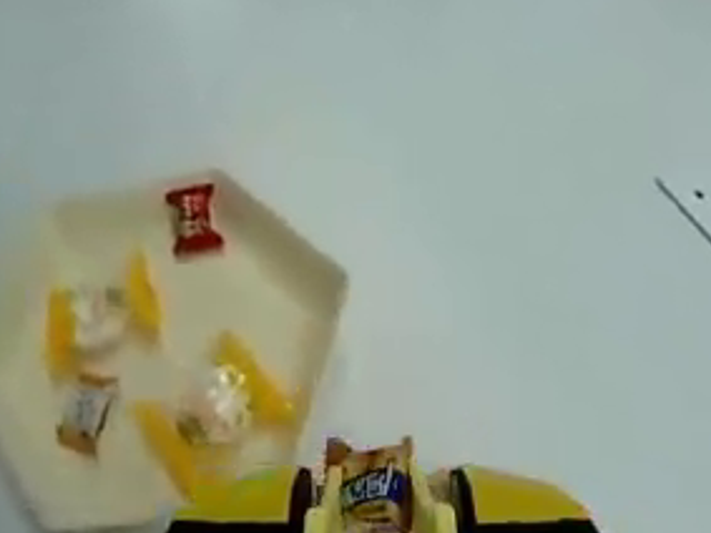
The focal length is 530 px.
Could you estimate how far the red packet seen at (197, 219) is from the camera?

I'd say 30.6 centimeters.

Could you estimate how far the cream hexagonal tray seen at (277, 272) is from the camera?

I'd say 30.0 centimeters.

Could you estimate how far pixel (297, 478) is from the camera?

I'd say 10.5 centimeters.

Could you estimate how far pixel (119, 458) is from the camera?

I'd say 23.5 centimeters.

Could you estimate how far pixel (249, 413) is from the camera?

I'd say 24.5 centimeters.

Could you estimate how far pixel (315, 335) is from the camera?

I'd say 27.1 centimeters.

